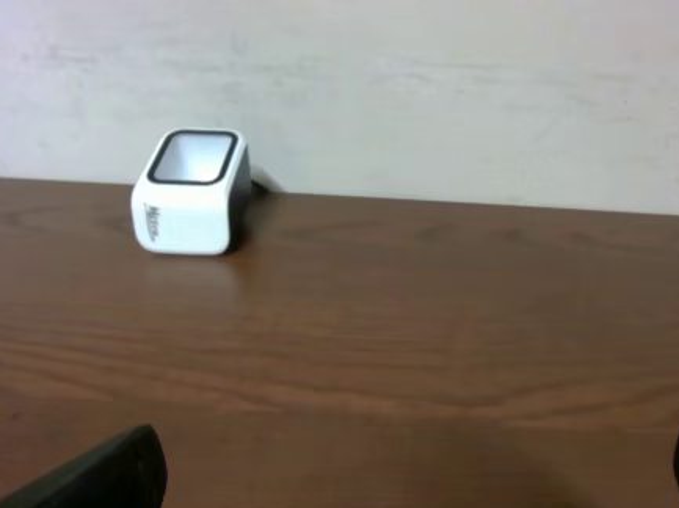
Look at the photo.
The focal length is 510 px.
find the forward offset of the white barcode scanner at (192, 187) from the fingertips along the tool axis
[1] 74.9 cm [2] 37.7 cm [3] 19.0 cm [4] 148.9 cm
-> 2
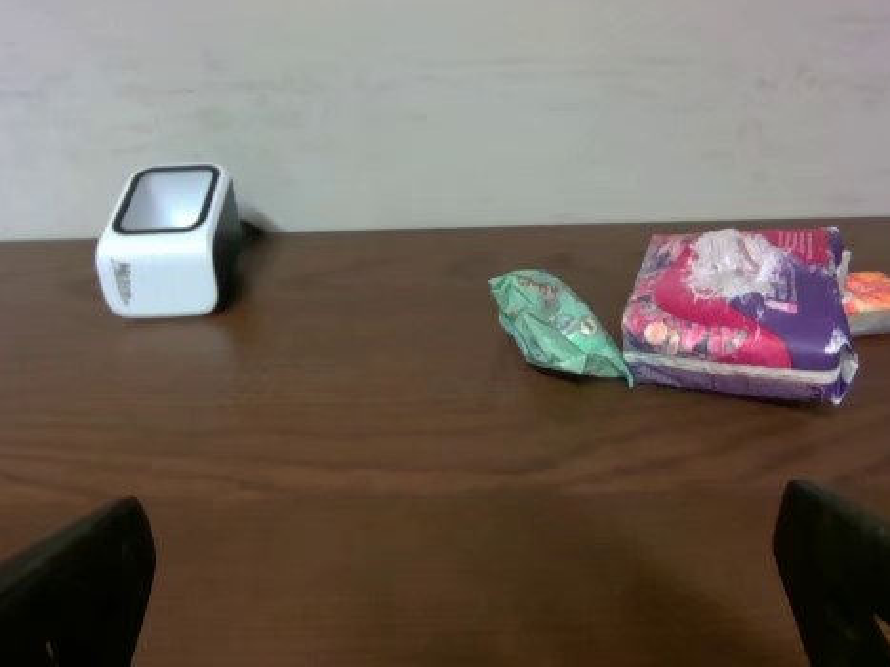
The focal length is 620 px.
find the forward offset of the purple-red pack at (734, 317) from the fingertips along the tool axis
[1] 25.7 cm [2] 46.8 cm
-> 1
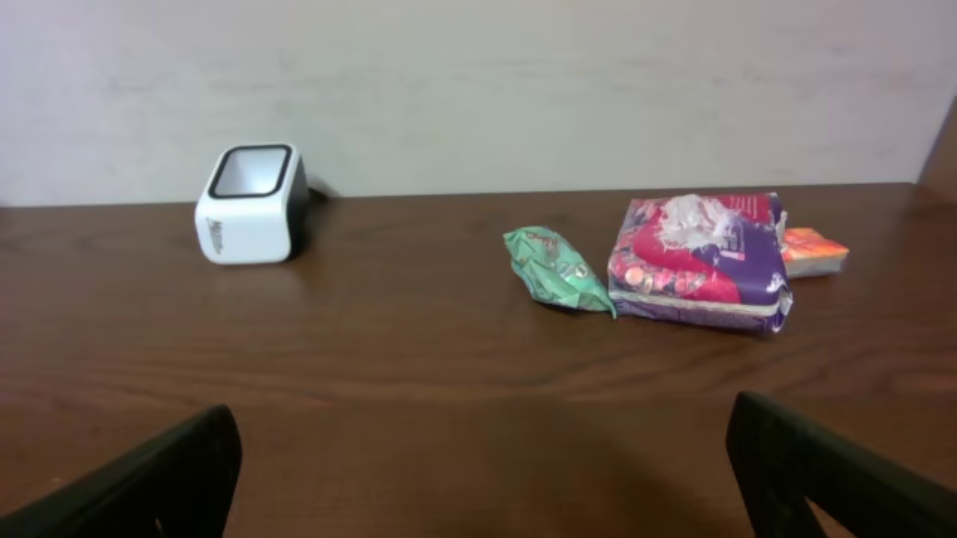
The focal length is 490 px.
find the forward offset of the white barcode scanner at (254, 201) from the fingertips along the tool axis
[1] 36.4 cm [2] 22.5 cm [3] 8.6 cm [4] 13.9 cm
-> 1
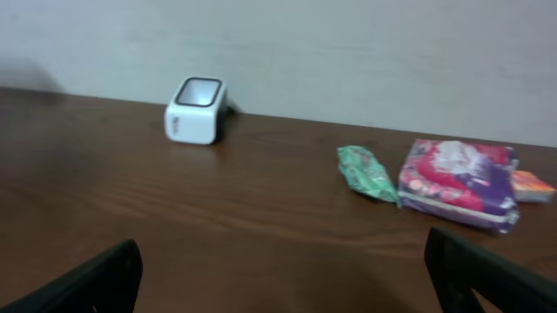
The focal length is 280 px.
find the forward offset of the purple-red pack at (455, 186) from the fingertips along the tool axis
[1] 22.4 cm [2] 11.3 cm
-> 1
